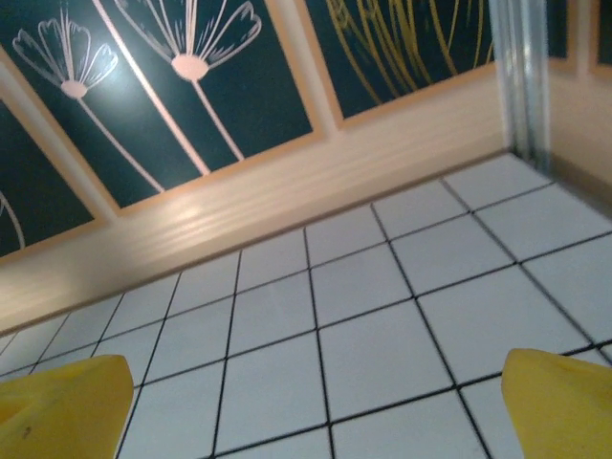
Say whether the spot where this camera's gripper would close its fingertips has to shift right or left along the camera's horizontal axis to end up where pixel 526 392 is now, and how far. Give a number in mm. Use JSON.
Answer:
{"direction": "right", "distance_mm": 46}

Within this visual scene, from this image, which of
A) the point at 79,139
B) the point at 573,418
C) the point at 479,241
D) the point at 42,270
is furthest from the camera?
the point at 42,270

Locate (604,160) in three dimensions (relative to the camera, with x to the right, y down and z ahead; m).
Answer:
(0.329, -0.081, 0.411)

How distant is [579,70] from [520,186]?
135mm

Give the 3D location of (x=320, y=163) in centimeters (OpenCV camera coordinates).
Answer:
(2.2, -9.9, 54.1)

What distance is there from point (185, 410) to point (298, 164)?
0.34m

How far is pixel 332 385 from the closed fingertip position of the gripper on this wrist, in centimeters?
24.4

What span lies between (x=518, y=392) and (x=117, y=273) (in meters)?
0.62

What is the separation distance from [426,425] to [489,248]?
7.67 inches

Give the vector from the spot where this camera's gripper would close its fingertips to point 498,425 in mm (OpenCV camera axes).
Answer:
(126, 92, 154)

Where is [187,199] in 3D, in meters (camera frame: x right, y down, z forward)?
(-0.173, -0.050, 0.555)

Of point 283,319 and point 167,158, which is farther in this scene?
point 167,158

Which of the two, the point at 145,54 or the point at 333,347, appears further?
the point at 145,54

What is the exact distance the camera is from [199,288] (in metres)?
0.52

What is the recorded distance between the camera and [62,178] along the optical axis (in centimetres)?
53.2

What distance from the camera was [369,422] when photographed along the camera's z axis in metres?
0.28

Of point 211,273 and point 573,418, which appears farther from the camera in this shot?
point 211,273

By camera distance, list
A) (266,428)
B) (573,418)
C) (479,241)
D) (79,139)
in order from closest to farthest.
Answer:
(573,418) → (266,428) → (479,241) → (79,139)

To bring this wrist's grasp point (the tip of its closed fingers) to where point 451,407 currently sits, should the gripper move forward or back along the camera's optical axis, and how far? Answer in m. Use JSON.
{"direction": "forward", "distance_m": 0.174}

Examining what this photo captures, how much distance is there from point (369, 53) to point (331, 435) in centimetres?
43.1

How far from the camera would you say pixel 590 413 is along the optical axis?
0.06 metres

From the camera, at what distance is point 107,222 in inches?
22.27

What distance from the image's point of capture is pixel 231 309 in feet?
1.49

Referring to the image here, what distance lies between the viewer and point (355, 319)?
368 mm

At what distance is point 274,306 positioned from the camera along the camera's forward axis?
429mm

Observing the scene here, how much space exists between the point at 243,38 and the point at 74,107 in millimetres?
239

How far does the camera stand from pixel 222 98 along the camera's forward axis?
0.49 m
